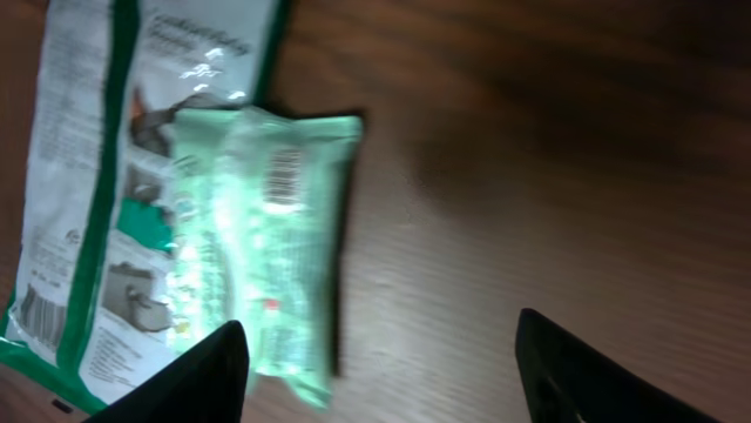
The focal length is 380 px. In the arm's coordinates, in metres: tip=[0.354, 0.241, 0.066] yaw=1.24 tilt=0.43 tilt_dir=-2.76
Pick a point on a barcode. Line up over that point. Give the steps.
Barcode: at (40, 313)
Spot straight below the gripper: (423, 272)
Offset right in the picture ≈ -0.228 m
Offset up in the picture ≈ -0.042 m
Picture right, in the arm's axes = (cos(yaw), sin(yaw)) = (cos(1.24), sin(1.24)) = (0.325, 0.946)
Picture up, in the arm's axes = (-sin(yaw), cos(yaw)) = (-0.946, 0.325)
Move = offset right × picture right + offset up × picture up = -0.228 × (0.325, 0.946) + (-0.042) × (-0.946, 0.325) = (-0.034, -0.229) m
New position = tip + move = (0.354, 0.241) + (-0.034, -0.229) = (0.320, 0.012) m
Length of the move = √((-0.034)² + (-0.229)²) = 0.232 m
Already lined up (within 0.02 m)? 0.232 ≥ 0.02, so no
